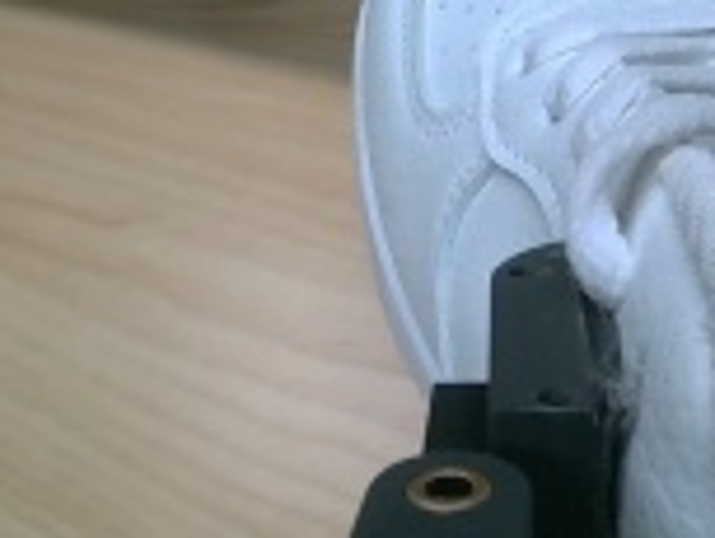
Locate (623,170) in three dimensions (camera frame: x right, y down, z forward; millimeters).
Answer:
(26, -9, 95)

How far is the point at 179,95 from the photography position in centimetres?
33.9

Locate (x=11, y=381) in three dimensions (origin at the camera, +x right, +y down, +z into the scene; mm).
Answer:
(-93, 31, 303)

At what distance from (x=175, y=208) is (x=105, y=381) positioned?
0.056 m

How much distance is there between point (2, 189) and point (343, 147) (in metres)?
0.115

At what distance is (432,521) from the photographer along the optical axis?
0.222ft

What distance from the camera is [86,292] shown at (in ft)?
1.018

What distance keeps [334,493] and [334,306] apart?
2.04 inches

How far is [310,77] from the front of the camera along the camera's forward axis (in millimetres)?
323

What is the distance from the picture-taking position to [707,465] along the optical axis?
0.075 metres

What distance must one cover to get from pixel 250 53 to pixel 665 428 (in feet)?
0.911

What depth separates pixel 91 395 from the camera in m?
0.291

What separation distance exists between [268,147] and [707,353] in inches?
9.64

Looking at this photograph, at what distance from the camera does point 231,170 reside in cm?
31.5

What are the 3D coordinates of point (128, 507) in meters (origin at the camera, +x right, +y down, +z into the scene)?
(-0.055, 0.060, 0.268)

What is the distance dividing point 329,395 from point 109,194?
0.108 meters

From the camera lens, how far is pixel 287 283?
28.6cm

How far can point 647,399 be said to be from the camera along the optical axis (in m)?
0.082
